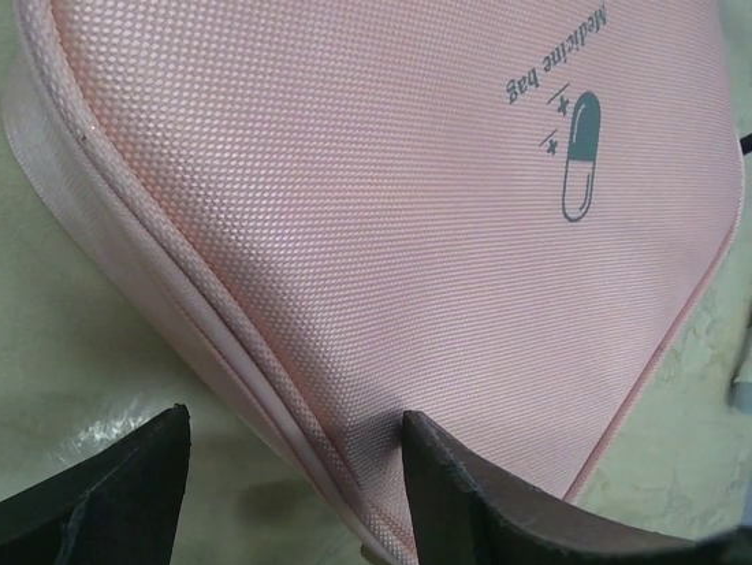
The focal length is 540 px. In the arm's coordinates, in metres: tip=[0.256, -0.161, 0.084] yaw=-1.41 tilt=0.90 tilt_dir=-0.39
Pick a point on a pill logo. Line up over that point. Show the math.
Pill logo: at (580, 167)
Going straight down, the gripper lands at: (293, 420)
Offset right in the picture ≈ 0.108 m
Offset up in the picture ≈ 0.078 m
Picture right, in the arm's axes = (cos(yaw), sin(yaw)) = (cos(-1.41), sin(-1.41)) = (0.160, -0.987)
Picture up, in the arm's axes = (-sin(yaw), cos(yaw)) = (0.987, 0.160)
Move = offset right × picture right + offset up × picture up = 0.108 × (0.160, -0.987) + 0.078 × (0.987, 0.160) = (0.094, -0.094) m
Target = tip + move = (0.256, -0.161) + (0.094, -0.094) = (0.350, -0.255) m
Length of the move = √(0.094² + (-0.094)²) = 0.133 m
Lined up before moving (within 0.02 m)? 0.133 ≥ 0.02, so no
